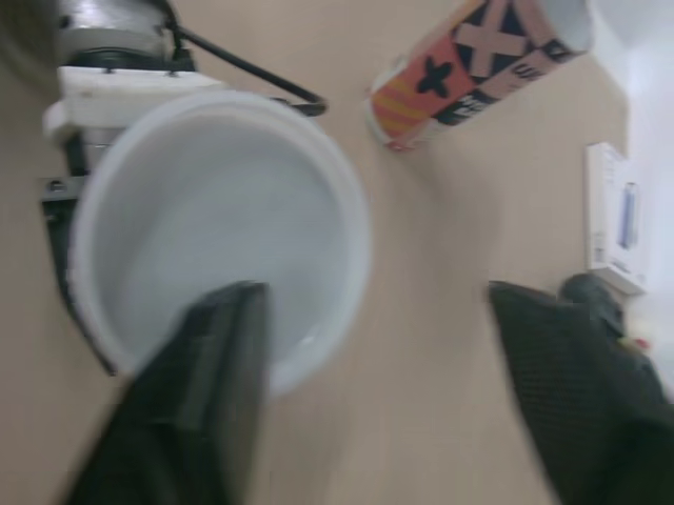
**Question:** I'd like the distance from the camera to the surface at 367,145. Roughly is fine. Answer in a sentence.
**Answer:** The camera is separated from the surface at 367,145 by 33 cm.

**Question:** Estimate how far from the lens the surface at 280,245 is. Roughly is fine. Answer in a sentence.
**Answer:** The depth of the surface at 280,245 is 11 cm.

**Question:** What distance separates the surface at 367,145 from the surface at 301,214? Roughly is fine. Answer in a sentence.
**Answer:** The surface at 367,145 and the surface at 301,214 are 24 cm apart.

